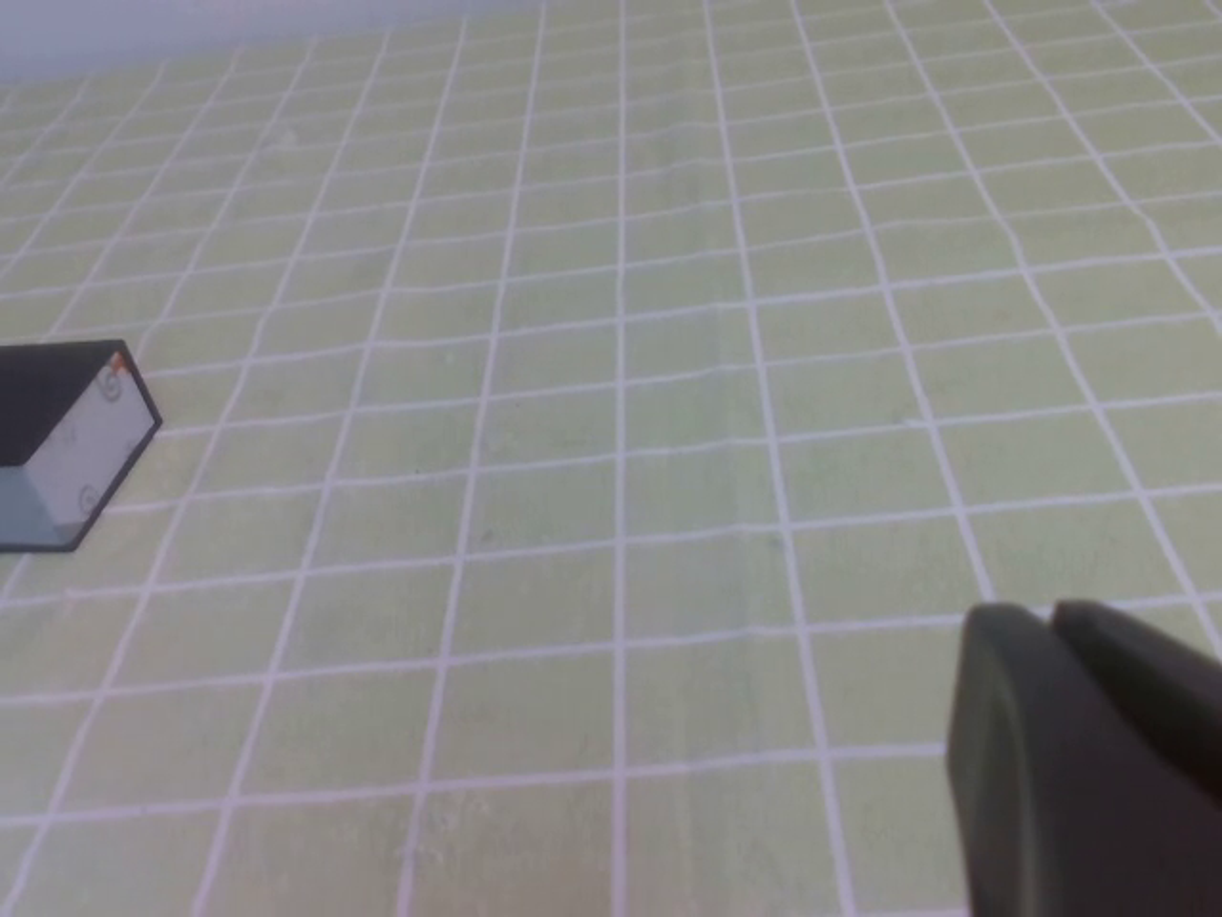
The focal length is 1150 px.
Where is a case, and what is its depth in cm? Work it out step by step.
Position in the image: (67, 430)
Endpoints: (81, 342), (81, 541)
Size in pixels = 541 - 342 = 199 px
True size ≈ 6.9 cm
Distance = focal length × true size / size in pixels = 1150 × 6.9 / 199 = 39.9 cm
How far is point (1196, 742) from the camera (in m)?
0.091
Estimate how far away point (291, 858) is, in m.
0.275
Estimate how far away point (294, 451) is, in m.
0.399
